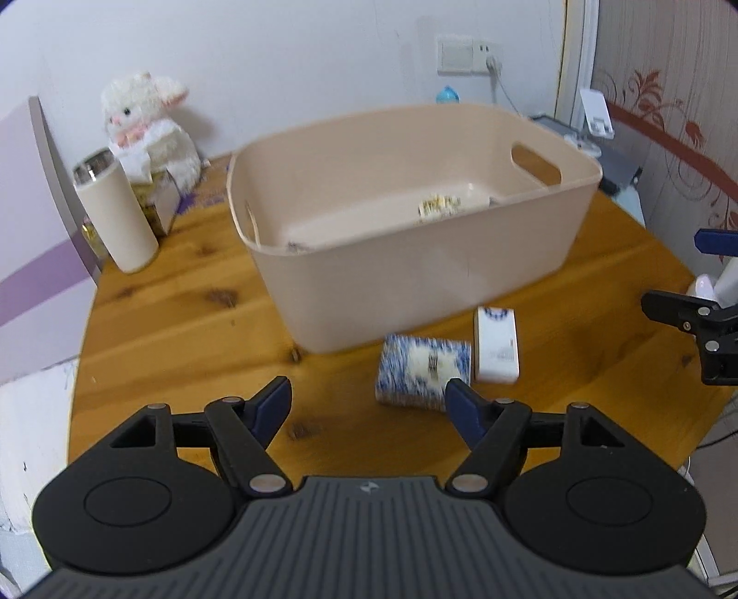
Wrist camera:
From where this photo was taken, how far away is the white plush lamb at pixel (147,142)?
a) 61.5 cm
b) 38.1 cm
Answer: b
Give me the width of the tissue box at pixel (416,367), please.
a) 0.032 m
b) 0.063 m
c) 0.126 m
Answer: b
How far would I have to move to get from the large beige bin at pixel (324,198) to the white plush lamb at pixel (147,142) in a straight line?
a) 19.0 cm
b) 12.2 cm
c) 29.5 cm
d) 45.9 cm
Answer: c
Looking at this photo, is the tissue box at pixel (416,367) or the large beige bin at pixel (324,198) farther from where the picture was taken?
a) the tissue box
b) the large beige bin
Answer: b
